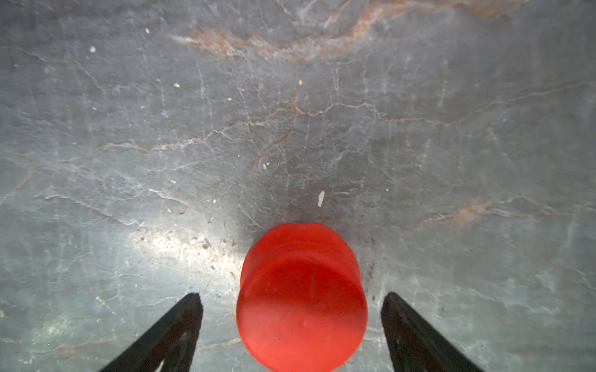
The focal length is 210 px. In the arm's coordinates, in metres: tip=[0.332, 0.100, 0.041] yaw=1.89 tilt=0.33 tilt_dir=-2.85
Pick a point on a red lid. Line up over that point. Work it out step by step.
Red lid: pixel (301, 310)
Going straight down, the gripper lands at: (293, 298)
Gap right in the picture ≈ 0.004 m
Gap up in the picture ≈ -0.007 m
Picture right, in the arm's axes = (cos(yaw), sin(yaw)) = (cos(1.89), sin(1.89)) = (-0.314, 0.949)
Picture up, in the arm's axes = (-sin(yaw), cos(yaw)) = (-0.949, -0.314)
Move = gap right · picture right + gap up · picture up = 0.004 · (-0.314, 0.949) + (-0.007) · (-0.949, -0.314) = (0.005, 0.006) m
Target = tip + move = (0.332, 0.100) + (0.005, 0.006) = (0.337, 0.106) m
Length of the move = √(0.005² + 0.006²) = 0.008 m
Lined up already (within 0.02 m)? 0.008 < 0.02, so yes
